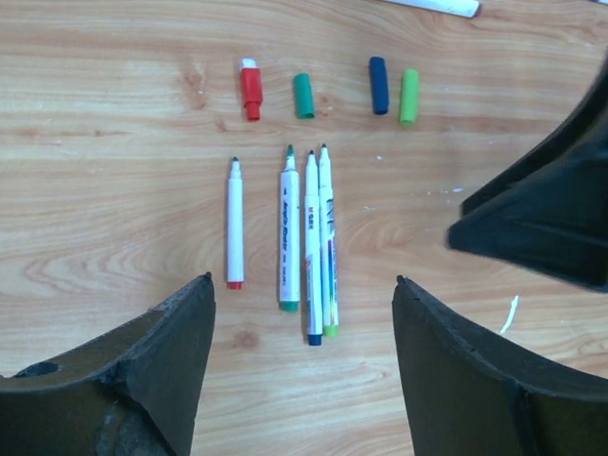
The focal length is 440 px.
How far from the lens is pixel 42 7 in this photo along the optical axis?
0.276 metres

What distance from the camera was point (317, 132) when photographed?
1.045 feet

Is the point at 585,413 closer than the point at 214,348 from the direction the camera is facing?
Yes

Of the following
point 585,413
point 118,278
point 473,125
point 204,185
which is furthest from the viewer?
point 473,125

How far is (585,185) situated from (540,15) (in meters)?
0.288

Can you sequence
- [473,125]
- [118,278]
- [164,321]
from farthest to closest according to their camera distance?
[473,125] > [118,278] > [164,321]

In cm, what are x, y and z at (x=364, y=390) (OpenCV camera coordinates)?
(4.1, 11.2, 30.2)

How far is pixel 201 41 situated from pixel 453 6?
20.8 cm

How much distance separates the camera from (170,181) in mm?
284

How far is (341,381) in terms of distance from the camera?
0.298 meters

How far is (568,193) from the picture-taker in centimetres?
19.8

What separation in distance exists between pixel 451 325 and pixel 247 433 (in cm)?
21.5

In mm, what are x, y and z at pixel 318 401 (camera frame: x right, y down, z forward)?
(9, 115, 291)

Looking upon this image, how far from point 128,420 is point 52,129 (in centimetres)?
24.5

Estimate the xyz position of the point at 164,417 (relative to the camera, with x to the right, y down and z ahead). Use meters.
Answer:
(-0.030, 0.041, 0.096)

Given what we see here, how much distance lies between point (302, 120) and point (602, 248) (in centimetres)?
20.0

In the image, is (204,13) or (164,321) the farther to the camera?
(204,13)

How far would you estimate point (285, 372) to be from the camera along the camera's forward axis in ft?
0.943

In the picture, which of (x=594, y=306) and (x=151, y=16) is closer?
(x=151, y=16)

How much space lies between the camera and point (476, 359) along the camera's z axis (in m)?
0.082

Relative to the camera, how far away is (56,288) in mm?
256

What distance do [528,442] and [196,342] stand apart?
88 mm

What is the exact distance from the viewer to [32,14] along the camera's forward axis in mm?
273
